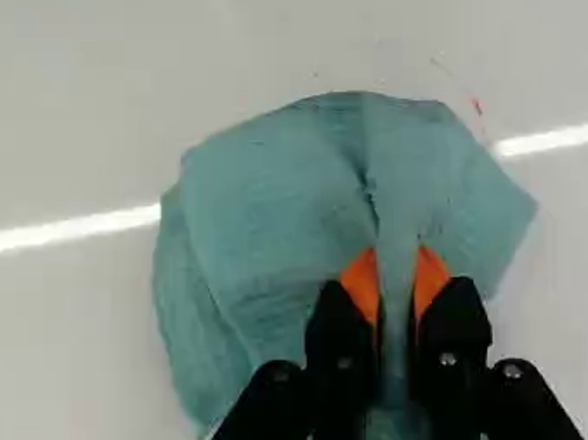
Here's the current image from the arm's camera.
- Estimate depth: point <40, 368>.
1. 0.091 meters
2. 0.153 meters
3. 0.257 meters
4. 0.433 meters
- 3
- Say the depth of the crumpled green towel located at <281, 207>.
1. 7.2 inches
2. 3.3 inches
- 1
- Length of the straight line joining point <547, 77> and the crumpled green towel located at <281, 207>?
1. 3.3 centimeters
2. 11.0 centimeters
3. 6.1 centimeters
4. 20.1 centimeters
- 4
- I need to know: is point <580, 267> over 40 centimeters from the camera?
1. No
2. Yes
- 1
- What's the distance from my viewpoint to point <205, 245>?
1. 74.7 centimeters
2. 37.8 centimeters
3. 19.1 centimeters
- 3
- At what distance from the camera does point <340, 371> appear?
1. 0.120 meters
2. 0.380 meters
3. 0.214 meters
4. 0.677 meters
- 1
